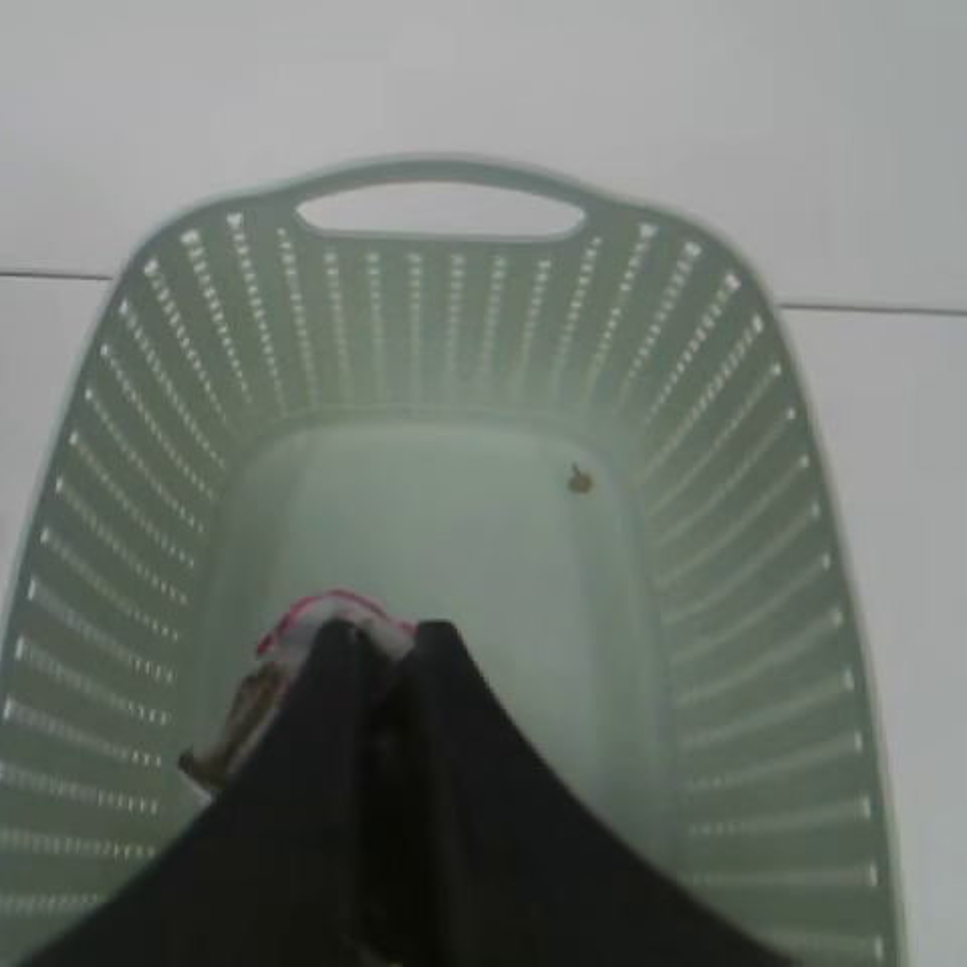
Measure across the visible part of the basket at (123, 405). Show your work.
Real span: about 15.8 cm
Opposite edges: (17, 563), (847, 563)
Apparent span = 847 - 17 = 830 px
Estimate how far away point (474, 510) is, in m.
0.290
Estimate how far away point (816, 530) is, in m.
0.197
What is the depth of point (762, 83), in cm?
36.2
